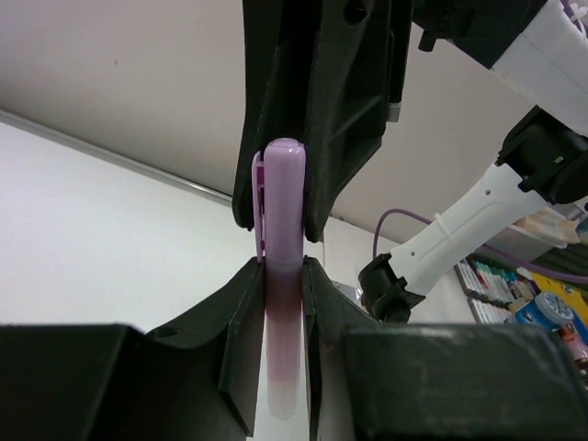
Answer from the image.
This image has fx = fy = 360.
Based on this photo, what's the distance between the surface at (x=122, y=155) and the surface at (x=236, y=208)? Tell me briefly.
roughly 72.7 cm

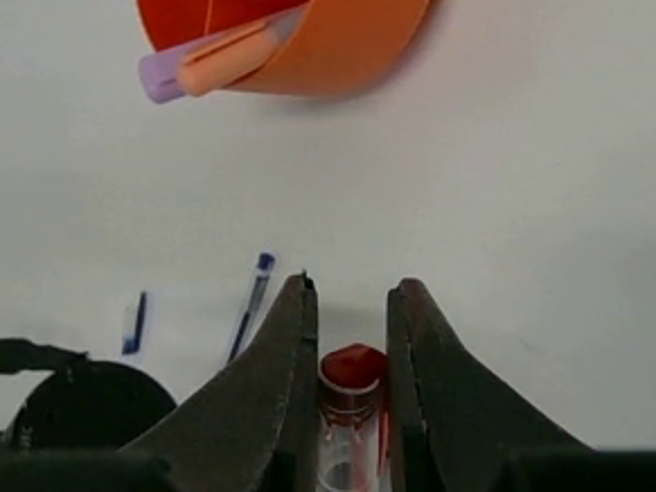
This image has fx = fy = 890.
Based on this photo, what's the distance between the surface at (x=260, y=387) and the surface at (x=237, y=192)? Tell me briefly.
roughly 46.0 cm

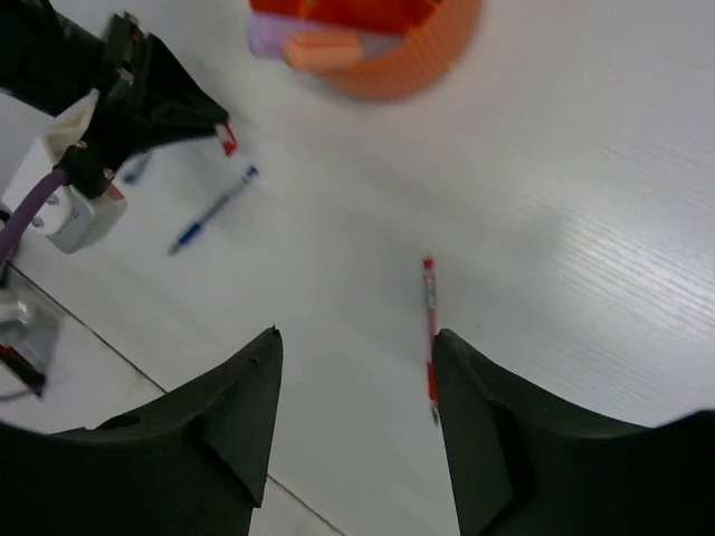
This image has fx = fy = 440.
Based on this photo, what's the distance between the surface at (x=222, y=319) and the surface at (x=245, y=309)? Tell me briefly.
roughly 3.0 cm

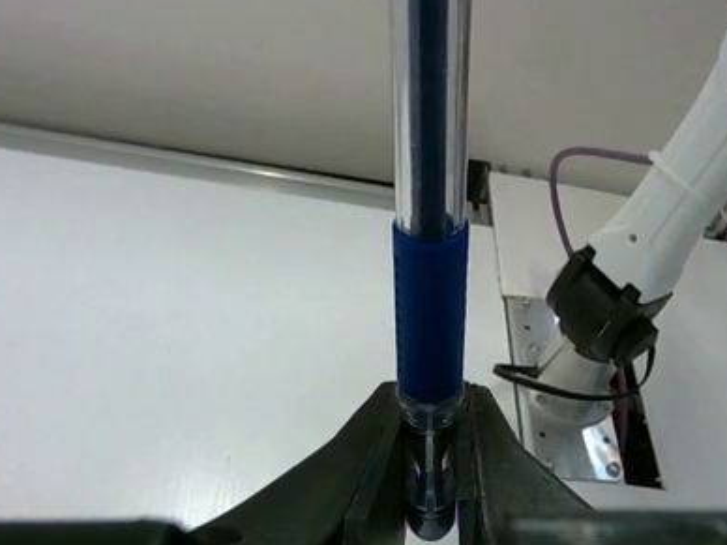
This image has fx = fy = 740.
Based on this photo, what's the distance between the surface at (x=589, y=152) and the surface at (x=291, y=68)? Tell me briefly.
roughly 34.6 cm

